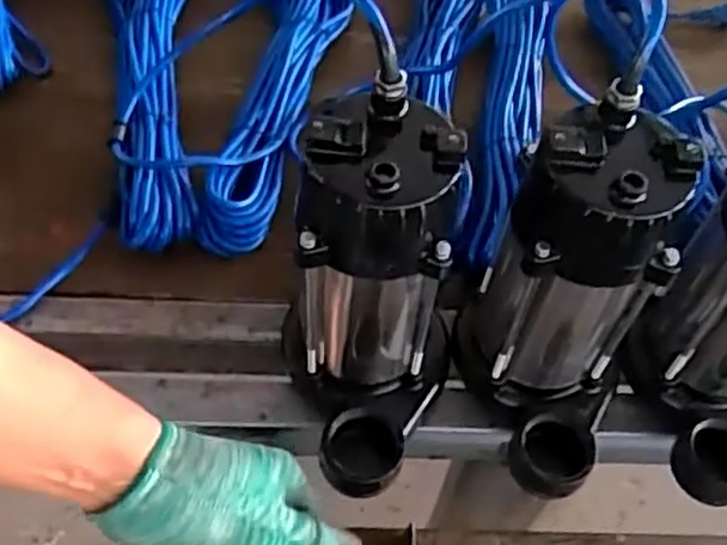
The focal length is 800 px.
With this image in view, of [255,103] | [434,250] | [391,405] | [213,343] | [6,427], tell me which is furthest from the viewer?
[255,103]

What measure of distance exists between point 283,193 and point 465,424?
0.255m

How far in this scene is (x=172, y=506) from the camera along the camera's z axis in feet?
1.350

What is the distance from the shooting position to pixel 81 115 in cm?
77.2

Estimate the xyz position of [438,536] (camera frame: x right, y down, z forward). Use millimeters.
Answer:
(51, 180, 548)

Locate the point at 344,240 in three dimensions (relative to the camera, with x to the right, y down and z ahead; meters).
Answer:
(-0.010, -0.017, 0.439)

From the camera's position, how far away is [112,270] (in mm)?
658

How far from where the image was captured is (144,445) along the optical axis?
41.2 centimetres

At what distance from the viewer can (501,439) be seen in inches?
23.59

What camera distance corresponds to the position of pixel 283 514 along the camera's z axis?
0.440m

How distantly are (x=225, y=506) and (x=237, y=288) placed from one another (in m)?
0.265

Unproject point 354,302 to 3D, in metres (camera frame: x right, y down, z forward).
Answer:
(-0.006, 0.021, 0.561)

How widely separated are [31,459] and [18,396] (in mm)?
35

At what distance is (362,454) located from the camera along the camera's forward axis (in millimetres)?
575

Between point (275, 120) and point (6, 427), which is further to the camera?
point (275, 120)

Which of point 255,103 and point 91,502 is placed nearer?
point 91,502

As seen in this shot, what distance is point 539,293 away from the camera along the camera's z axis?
20.72 inches

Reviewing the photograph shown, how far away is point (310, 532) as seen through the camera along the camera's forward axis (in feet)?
1.466

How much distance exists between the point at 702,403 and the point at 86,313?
0.469m

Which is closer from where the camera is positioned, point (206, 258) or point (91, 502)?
point (91, 502)

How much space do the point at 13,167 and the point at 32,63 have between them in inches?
4.51

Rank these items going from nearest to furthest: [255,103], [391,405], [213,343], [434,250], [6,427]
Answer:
[6,427]
[434,250]
[391,405]
[213,343]
[255,103]

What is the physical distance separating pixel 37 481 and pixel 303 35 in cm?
53.2
